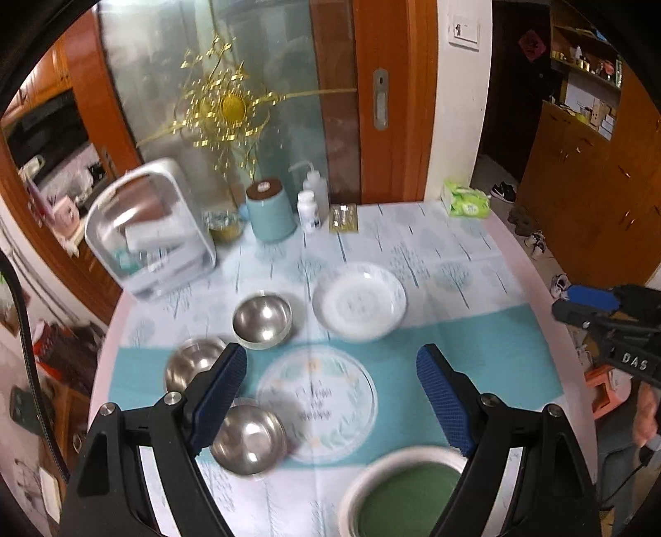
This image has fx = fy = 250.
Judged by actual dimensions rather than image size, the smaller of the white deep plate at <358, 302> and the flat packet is the flat packet.
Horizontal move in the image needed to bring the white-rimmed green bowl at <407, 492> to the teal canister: left.
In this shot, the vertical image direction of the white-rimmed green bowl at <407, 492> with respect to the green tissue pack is down.
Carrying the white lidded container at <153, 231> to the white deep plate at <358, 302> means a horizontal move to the right in the frame.
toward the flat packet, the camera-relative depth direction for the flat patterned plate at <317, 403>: farther
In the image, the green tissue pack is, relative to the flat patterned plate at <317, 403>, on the right.
